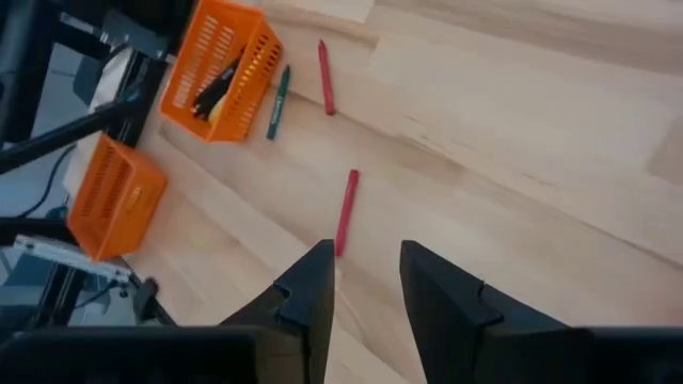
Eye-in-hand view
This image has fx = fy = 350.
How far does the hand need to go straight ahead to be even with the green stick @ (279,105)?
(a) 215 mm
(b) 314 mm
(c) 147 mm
b
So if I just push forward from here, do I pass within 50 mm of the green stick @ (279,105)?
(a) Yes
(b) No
b
